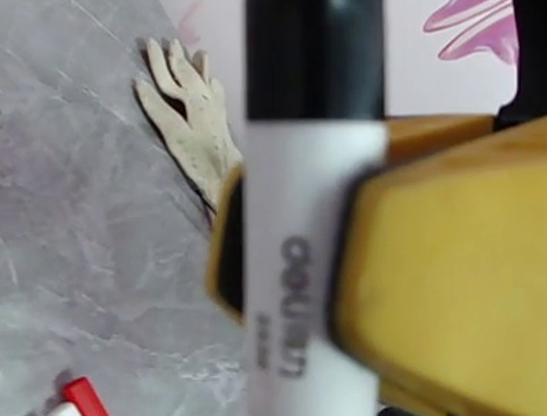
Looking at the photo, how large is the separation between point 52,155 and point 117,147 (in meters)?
0.073

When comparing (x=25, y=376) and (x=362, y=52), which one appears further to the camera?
(x=25, y=376)

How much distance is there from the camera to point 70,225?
348mm

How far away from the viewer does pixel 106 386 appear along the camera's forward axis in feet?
1.042

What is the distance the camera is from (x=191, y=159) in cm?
50.1

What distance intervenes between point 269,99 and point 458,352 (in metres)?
0.030

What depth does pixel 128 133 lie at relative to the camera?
0.446 m

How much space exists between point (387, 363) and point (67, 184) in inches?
13.53

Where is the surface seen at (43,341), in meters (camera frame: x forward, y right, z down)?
(0.292, -0.125, 0.073)

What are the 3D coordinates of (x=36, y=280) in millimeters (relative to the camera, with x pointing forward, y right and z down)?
(306, -134, 42)

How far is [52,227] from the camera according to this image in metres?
0.335

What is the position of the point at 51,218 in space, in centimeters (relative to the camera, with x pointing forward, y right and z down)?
(33.7, -13.6, 0.7)

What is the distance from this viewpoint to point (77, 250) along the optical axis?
0.345 metres

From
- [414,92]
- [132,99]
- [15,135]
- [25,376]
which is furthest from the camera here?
[414,92]

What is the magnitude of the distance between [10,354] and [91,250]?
0.102m

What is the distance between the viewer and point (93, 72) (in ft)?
1.443

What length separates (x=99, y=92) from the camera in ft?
1.430

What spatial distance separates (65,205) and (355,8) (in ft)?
1.090

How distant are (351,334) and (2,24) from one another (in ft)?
1.293

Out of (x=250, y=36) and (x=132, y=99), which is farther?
(x=132, y=99)

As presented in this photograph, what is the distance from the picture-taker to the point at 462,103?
61.5cm

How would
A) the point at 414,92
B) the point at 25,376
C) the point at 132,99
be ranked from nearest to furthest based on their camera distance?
1. the point at 25,376
2. the point at 132,99
3. the point at 414,92
